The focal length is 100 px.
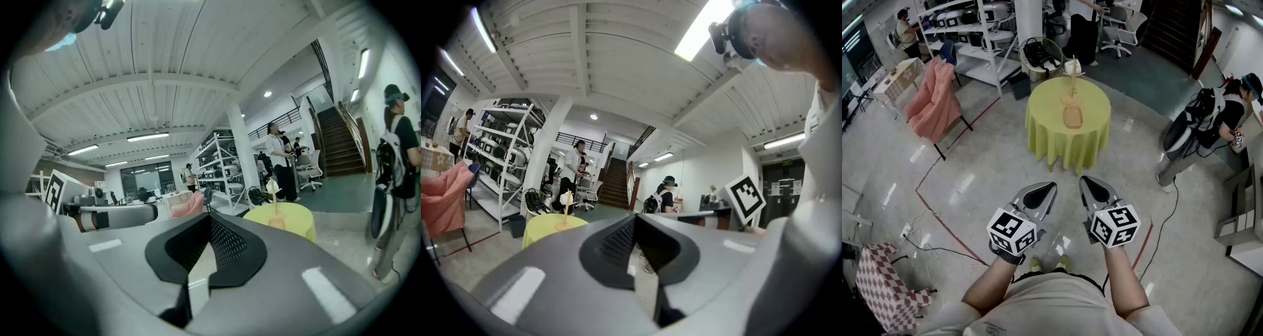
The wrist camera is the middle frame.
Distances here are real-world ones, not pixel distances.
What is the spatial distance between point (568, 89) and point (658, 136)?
244.9 cm

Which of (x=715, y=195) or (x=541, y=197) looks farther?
(x=541, y=197)

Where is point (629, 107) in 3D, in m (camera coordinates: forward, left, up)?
(1.788, 0.058, 1.183)

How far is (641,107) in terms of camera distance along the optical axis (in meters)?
1.85

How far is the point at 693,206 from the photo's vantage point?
2.21 m

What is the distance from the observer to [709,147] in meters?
2.17

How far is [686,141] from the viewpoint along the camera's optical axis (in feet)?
8.80

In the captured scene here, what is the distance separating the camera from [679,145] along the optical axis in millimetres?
3010

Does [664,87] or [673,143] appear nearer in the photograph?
[664,87]

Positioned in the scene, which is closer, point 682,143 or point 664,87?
point 664,87

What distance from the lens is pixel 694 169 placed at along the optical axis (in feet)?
8.44

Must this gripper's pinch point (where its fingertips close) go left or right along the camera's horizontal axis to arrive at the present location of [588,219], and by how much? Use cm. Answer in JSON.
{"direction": "left", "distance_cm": 92.0}

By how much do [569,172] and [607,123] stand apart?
5852 mm

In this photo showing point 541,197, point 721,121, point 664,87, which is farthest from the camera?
point 541,197

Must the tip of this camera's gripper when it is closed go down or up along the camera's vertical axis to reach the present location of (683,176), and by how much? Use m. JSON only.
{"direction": "down", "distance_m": 0.234}

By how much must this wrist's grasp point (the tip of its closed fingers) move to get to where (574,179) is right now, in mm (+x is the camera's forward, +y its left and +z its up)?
(1599, 1101, -181)

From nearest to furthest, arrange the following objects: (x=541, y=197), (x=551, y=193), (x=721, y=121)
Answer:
(x=721, y=121)
(x=541, y=197)
(x=551, y=193)

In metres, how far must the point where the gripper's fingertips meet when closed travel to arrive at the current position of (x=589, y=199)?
2.50

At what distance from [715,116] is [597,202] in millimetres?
3927

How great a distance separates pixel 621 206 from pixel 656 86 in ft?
11.47

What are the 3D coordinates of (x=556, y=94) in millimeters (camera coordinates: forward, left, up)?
(1429, 1537, 1471)

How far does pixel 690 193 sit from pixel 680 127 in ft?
5.73

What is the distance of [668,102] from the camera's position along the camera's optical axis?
1.59 metres

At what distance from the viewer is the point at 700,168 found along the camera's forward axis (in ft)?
7.71

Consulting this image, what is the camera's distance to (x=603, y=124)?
21.237ft

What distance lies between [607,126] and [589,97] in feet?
16.91

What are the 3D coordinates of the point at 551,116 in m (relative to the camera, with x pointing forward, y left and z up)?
(1.375, 1.457, 0.924)
